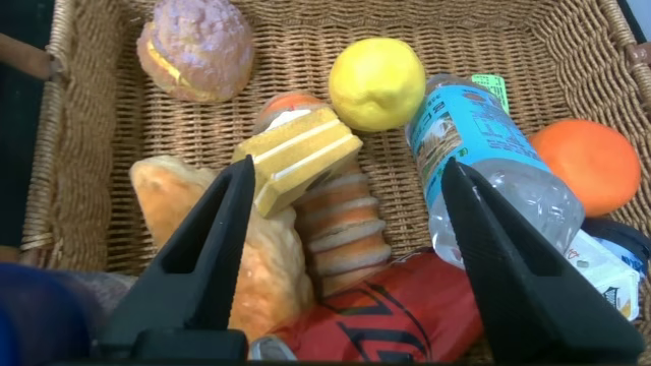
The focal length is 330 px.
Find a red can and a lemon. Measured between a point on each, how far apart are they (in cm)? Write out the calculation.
Red can: at (396, 320), depth ≈ 14.2 cm
Lemon: at (376, 83), depth ≈ 20.3 cm
Offset across the image ≈ 12.1 cm
Depth offset = 20.3 - 14.2 = 6.1 cm
Distance = sqrt(offset across the image^2 + depth offset^2) = sqrt(12.1^2 + 6.1^2) = 13.6 cm
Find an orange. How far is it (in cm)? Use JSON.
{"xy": [589, 166], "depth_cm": 22.0}
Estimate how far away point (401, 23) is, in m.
0.31
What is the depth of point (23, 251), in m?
0.15
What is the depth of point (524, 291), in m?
0.07
